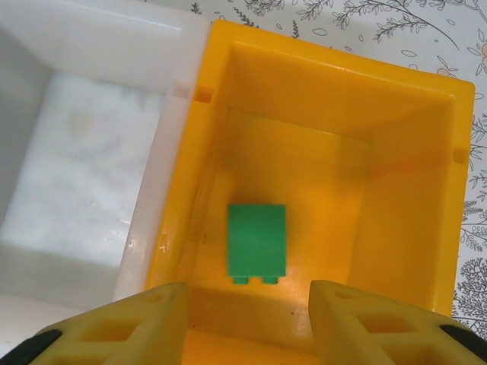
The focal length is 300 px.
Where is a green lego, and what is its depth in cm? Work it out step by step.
Position in the image: (259, 242)
Edge pixels: (256, 204), (256, 277)
Apparent size = 277 - 204 = 73 px
True size ≈ 3.8 cm
Depth = focal length · true size / apparent size = 300 · 3.8 / 73 = 15.6 cm
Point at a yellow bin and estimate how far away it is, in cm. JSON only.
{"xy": [426, 190], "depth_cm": 13.6}
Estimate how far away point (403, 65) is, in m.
0.214
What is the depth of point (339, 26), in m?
0.214
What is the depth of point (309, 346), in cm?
18.6
